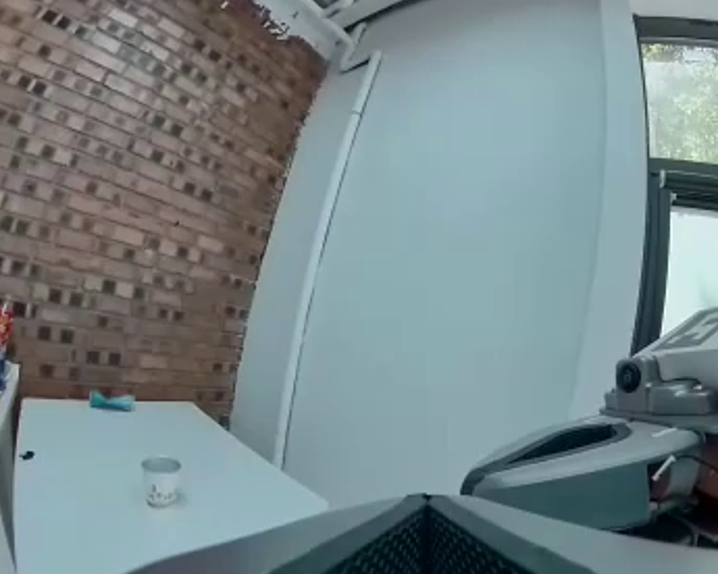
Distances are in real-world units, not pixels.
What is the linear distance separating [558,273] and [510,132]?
1.494 feet

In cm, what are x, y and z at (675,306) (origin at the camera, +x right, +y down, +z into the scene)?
(85.5, 1.6, 59.8)

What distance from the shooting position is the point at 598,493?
80 millimetres

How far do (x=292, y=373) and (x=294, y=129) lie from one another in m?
1.149

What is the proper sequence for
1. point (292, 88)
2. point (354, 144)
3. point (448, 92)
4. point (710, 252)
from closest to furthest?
point (710, 252) < point (448, 92) < point (354, 144) < point (292, 88)

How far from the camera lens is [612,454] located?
3.34 inches

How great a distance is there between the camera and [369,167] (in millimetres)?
1143

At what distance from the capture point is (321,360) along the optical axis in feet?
3.404

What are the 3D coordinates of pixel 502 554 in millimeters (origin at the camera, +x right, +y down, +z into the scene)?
(32, 63, 52)

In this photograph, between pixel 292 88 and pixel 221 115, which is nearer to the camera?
pixel 221 115

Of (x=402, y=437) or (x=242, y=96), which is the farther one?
(x=242, y=96)

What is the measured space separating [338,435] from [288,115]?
1.429 metres

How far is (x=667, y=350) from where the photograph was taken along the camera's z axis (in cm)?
11.8

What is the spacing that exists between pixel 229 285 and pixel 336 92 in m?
1.024

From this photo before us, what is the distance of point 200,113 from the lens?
1.197 metres

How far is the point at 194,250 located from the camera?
123.7 centimetres

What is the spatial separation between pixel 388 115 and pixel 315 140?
41.5 centimetres

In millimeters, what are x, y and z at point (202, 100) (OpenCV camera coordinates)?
(-640, -752, 1192)

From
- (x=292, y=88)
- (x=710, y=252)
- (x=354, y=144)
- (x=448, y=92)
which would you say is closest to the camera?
(x=710, y=252)

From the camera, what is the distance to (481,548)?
0.059m

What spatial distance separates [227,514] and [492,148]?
3.603 ft

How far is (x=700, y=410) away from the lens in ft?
0.271

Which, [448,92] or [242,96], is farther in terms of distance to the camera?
[242,96]
